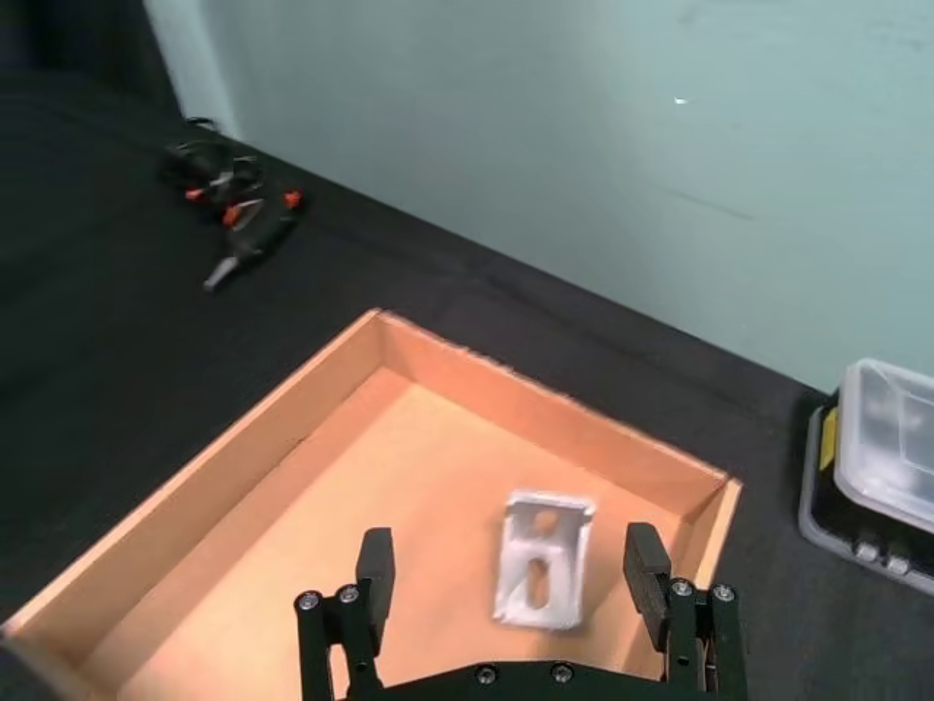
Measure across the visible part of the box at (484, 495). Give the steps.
Actual span ~ 25.2 cm
Edges: (126, 519), (732, 480)
Apparent span = sqrt((732 - 126)**2 + (519 - 480)**2) = 607 px
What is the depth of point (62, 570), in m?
0.245
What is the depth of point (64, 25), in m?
0.696
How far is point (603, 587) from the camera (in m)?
0.252
